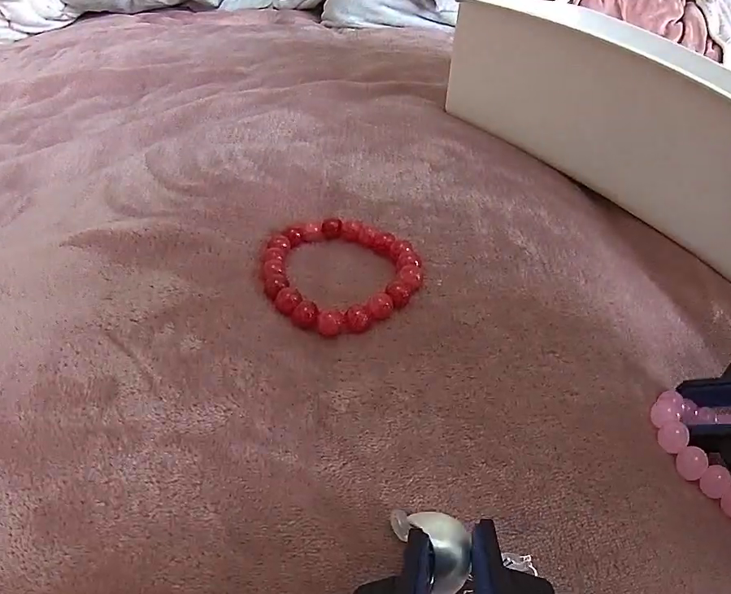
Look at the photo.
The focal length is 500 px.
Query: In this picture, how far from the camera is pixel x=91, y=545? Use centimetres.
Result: 10.8 centimetres
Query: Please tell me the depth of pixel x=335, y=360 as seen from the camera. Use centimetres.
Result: 16.8 centimetres
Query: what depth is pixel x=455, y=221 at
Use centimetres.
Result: 23.2 centimetres
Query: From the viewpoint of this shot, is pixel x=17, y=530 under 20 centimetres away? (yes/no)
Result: Yes
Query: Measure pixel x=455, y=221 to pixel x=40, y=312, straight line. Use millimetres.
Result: 186 millimetres
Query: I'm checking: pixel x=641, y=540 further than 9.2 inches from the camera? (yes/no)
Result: No
